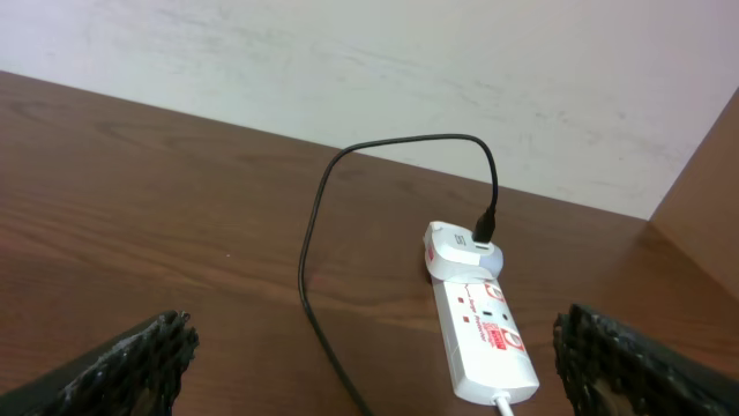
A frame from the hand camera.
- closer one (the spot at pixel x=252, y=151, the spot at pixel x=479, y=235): The spot at pixel x=479, y=235
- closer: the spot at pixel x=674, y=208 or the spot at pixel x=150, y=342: The spot at pixel x=150, y=342
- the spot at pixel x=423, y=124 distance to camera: 23.7 inches
